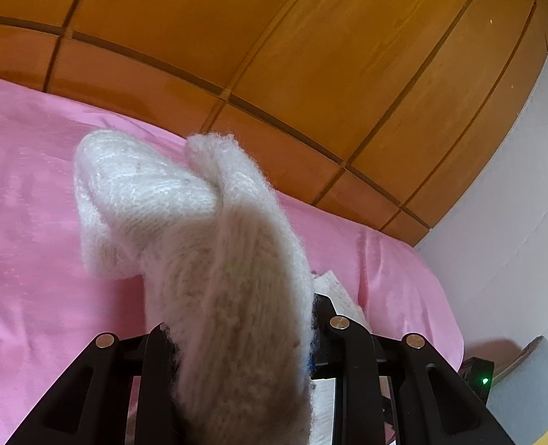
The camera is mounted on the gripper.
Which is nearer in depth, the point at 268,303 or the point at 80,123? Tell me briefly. The point at 268,303.
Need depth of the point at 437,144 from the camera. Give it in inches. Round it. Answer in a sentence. The point at 437,144 sits about 30 in away.
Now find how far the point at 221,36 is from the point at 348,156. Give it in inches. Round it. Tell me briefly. About 18 in apart.
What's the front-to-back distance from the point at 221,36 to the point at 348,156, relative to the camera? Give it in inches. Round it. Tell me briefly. 12 in, approximately.
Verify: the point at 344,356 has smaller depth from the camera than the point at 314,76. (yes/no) Yes.
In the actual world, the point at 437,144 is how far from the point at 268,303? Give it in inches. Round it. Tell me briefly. 38 in or so.
